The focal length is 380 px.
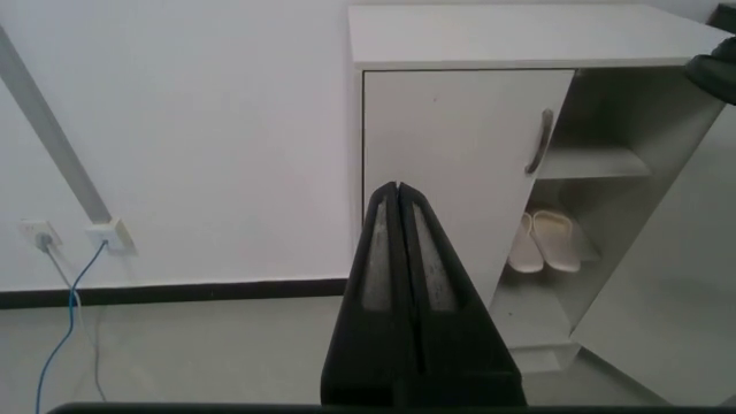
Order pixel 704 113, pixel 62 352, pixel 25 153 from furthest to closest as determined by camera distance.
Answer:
pixel 62 352, pixel 25 153, pixel 704 113

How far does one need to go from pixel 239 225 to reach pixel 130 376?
525 mm

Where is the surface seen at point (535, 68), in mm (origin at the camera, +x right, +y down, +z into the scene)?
(214, -183, 478)

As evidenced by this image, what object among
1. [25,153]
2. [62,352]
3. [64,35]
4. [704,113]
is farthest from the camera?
[62,352]

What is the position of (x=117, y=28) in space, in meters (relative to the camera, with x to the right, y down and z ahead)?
(-0.462, -0.343, 0.701)

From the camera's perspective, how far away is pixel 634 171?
2.360ft

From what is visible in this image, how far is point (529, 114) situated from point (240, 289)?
0.99m

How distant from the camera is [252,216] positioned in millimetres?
1020

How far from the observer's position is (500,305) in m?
1.04

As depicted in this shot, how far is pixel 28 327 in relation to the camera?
3.779ft

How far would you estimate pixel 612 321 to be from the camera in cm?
86.5

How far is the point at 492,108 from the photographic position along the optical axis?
509mm

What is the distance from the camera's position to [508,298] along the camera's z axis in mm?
1060

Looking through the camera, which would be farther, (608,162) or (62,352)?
(62,352)

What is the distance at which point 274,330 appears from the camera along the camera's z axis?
1.15m

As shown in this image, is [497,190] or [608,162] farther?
[608,162]

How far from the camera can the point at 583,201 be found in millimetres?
931

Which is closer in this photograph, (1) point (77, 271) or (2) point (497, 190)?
(2) point (497, 190)

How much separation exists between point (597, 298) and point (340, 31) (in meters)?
0.80

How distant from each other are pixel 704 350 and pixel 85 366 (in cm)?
151.7

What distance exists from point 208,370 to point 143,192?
1.722 feet

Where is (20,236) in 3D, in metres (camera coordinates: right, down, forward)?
(-0.929, 0.064, 1.013)

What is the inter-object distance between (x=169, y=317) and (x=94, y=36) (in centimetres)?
81.3
